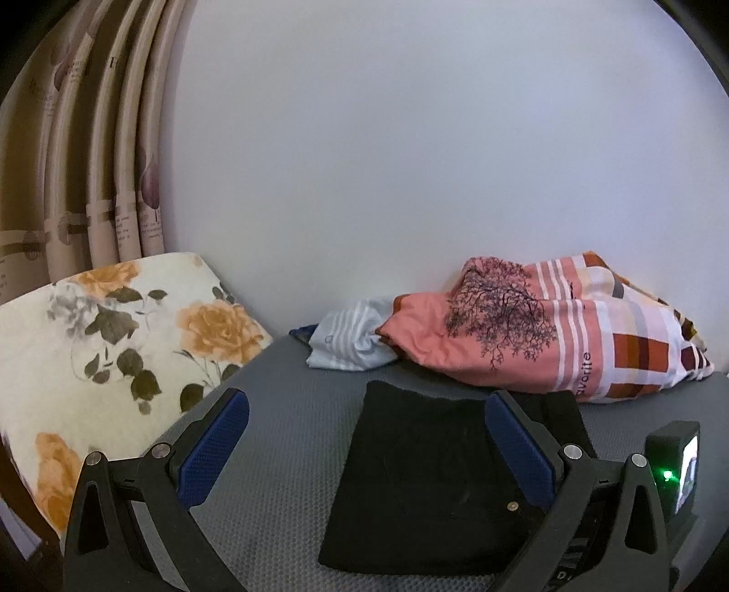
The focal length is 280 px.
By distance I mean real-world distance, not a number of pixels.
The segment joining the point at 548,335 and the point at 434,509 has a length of 11in.
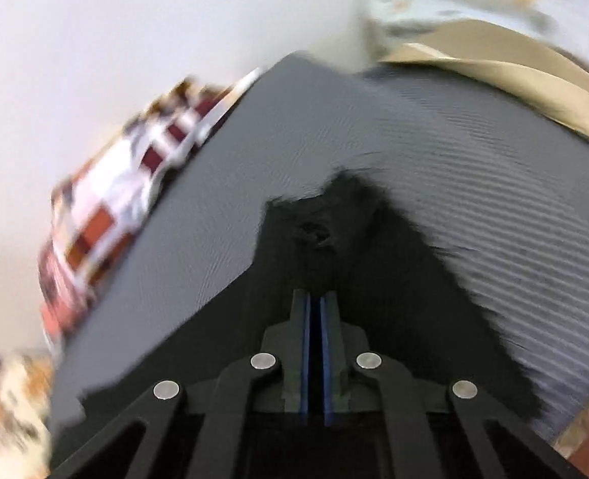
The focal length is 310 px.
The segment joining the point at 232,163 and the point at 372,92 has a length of 8in.
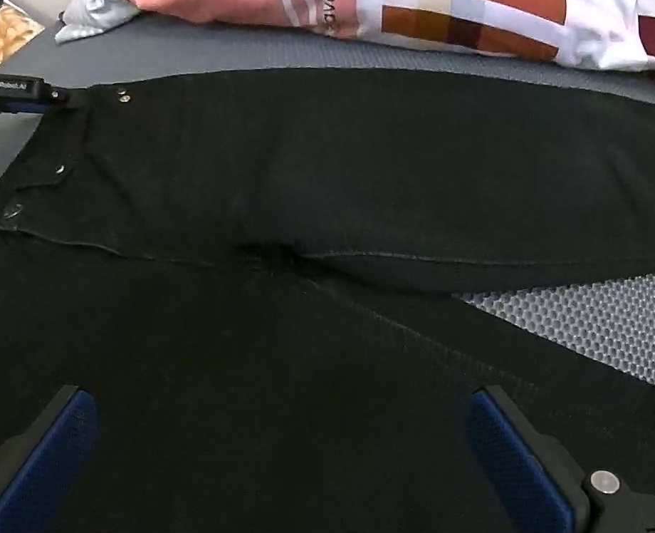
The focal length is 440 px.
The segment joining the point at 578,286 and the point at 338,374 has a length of 6in.
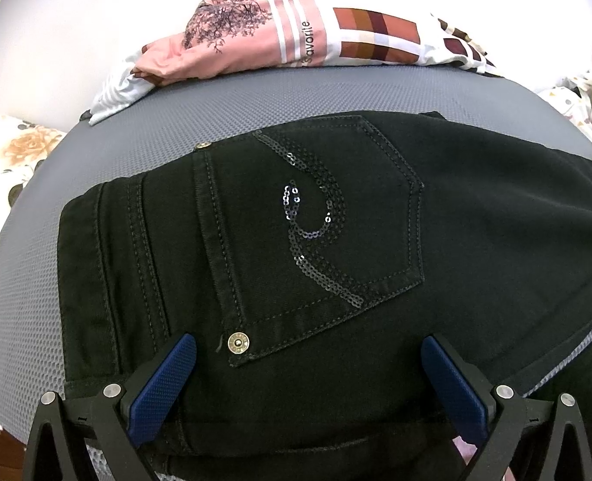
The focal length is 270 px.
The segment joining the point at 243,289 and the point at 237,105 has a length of 11in.
